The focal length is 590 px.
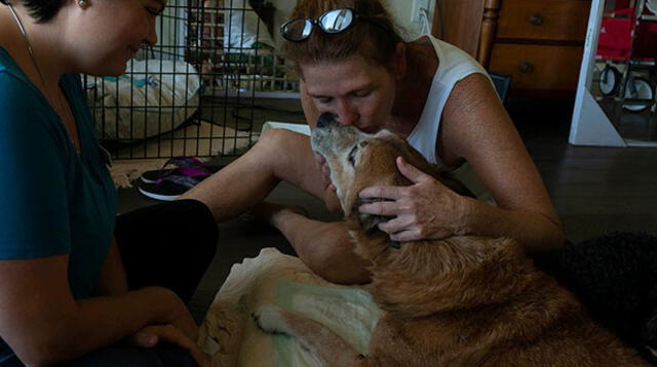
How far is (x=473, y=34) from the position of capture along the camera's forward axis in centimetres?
410

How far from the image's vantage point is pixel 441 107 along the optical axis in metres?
1.60

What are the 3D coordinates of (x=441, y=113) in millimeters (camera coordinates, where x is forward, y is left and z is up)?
(1611, -312, 194)

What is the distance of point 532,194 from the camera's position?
147cm

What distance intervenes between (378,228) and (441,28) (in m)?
3.73

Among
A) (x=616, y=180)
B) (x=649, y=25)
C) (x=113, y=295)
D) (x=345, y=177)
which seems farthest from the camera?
(x=649, y=25)

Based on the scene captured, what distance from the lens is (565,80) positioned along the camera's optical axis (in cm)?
425

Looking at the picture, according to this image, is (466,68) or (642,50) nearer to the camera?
(466,68)

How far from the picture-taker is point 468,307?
124 cm

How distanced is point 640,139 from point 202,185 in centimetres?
352

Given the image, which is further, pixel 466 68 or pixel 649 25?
pixel 649 25

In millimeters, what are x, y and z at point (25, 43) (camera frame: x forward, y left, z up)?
(945, 490, 226)

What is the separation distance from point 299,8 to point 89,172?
741 millimetres

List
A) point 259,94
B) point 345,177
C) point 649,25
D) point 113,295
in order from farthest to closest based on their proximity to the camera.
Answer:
point 259,94 > point 649,25 > point 345,177 > point 113,295

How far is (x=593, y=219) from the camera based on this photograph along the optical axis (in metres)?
2.72

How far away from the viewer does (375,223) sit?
129 cm

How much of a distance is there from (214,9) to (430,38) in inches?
96.6

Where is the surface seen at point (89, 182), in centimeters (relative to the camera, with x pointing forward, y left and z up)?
(105, 43, 0)

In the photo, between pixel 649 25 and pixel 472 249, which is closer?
pixel 472 249

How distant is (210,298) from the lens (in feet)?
6.07

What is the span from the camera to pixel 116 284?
130 centimetres

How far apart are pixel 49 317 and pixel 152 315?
0.28m

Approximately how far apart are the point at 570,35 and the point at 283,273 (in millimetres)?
3175
